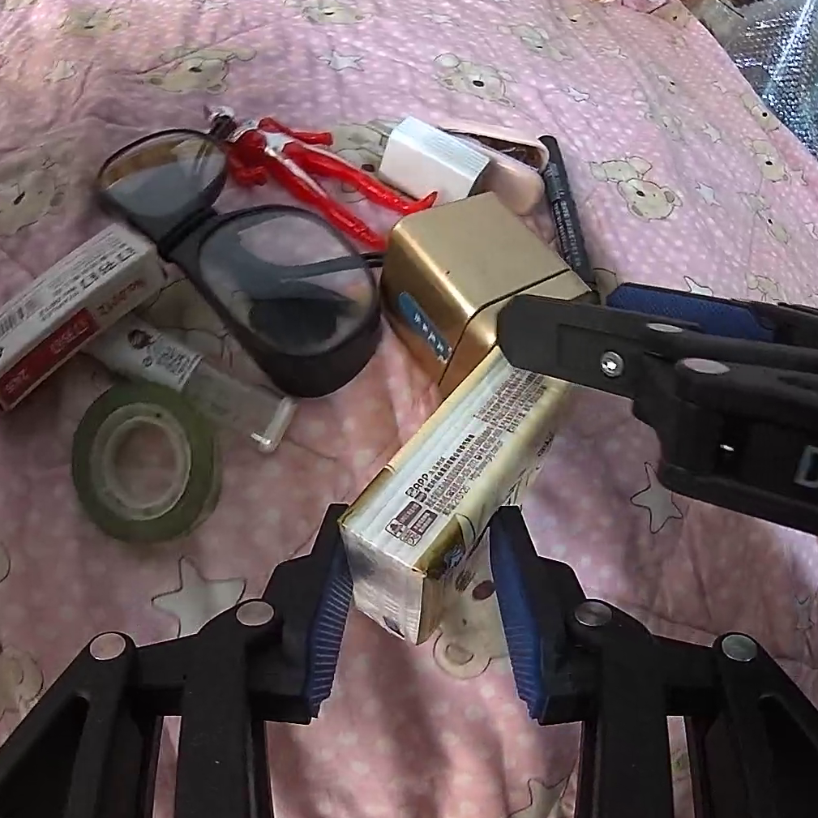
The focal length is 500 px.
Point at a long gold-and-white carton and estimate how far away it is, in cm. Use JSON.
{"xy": [463, 481], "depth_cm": 10.7}
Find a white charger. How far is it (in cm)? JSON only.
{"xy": [430, 160], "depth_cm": 19.6}
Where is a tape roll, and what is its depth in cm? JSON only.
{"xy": [147, 460], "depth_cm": 13.6}
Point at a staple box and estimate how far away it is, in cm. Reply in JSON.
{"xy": [66, 310], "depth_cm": 12.2}
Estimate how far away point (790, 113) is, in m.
0.51
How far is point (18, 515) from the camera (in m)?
0.11
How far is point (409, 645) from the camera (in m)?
0.14
